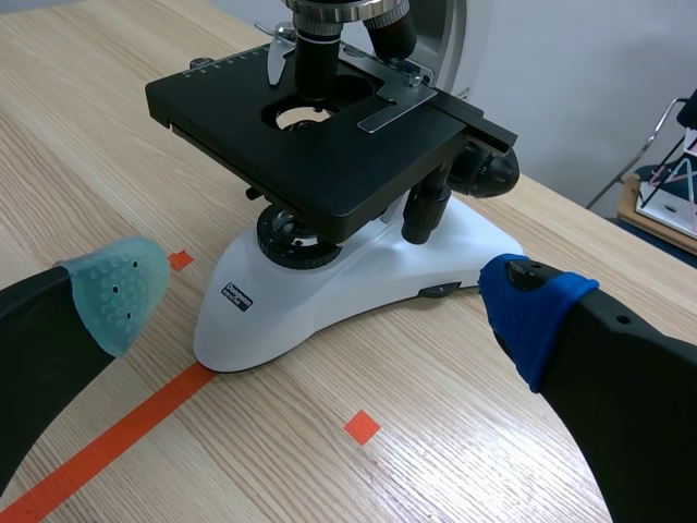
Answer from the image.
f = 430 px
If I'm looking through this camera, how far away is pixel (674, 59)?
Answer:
1.068 m
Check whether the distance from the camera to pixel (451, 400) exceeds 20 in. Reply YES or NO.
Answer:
NO
